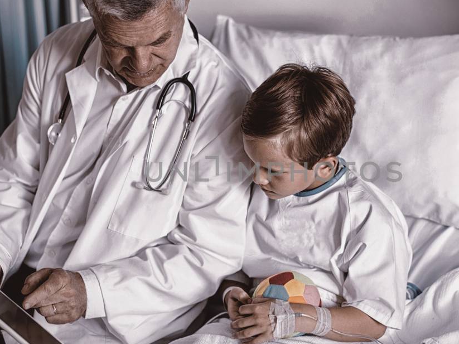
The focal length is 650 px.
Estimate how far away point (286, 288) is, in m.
1.40
